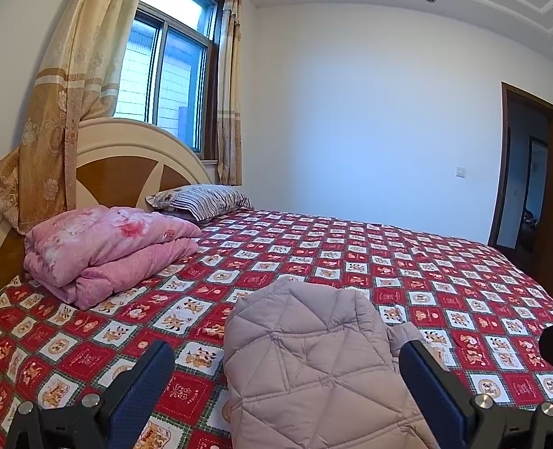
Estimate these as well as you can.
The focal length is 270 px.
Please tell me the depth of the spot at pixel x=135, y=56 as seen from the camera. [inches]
47.4
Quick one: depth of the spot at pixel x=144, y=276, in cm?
67.7
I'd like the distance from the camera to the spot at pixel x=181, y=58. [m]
1.600
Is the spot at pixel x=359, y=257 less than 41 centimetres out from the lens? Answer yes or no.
No
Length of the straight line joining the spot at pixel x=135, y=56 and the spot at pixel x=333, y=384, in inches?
69.1
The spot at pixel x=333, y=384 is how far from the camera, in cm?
25.1
